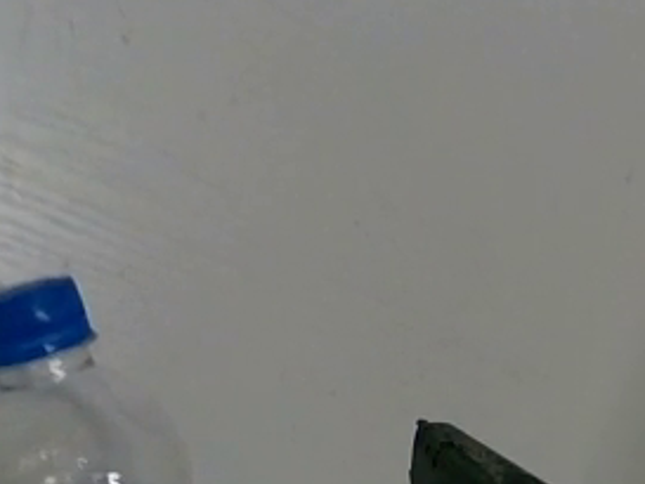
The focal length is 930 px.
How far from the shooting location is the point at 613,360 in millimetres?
441

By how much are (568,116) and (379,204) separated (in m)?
0.114

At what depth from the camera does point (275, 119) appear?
0.326 m

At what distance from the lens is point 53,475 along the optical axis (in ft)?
0.769

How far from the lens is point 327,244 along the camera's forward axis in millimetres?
339

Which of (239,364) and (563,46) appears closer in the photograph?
(239,364)

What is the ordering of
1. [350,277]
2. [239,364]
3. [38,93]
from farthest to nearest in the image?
[350,277] > [239,364] > [38,93]

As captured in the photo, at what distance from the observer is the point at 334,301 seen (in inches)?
13.41

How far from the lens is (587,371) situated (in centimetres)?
43.0

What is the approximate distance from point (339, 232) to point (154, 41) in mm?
96

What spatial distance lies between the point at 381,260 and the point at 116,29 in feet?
0.428

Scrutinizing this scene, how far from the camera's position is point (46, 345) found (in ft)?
0.757

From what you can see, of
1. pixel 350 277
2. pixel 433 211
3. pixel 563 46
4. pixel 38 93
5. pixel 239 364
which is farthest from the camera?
pixel 563 46

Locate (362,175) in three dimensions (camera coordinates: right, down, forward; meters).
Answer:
(0.014, -0.024, 0.350)

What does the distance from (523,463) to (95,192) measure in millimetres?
225

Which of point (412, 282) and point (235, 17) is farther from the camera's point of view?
point (412, 282)

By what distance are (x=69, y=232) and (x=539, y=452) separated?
0.235 metres

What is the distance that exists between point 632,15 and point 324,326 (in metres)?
0.221

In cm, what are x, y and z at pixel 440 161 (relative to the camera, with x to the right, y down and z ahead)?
(4.5, -3.0, 37.5)

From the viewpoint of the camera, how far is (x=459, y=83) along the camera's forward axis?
38.3 cm

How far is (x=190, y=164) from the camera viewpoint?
0.304 meters

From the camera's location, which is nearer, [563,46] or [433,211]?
[433,211]

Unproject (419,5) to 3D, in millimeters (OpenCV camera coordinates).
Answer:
(35, -88, 370)
